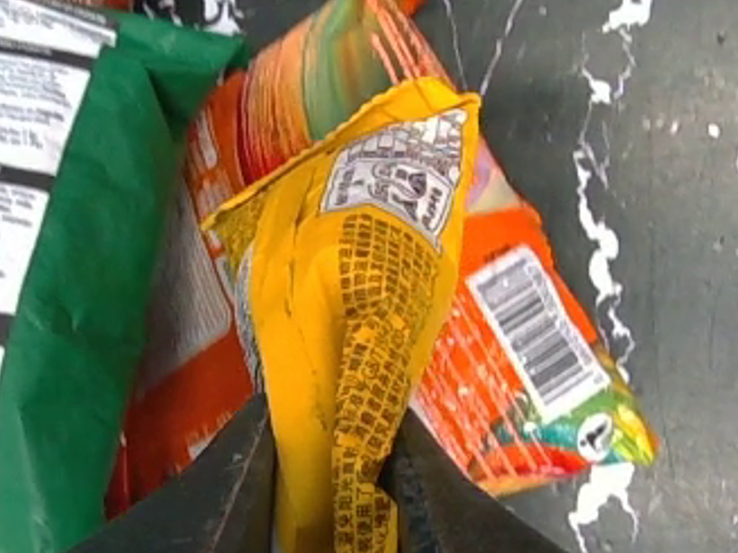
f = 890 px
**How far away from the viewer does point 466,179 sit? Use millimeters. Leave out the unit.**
160

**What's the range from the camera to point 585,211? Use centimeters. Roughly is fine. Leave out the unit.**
22

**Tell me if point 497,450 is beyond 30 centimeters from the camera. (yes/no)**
No

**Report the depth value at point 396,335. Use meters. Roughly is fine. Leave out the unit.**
0.13

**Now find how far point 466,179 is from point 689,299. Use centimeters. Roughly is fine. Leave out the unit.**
9

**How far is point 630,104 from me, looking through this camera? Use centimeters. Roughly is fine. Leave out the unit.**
22

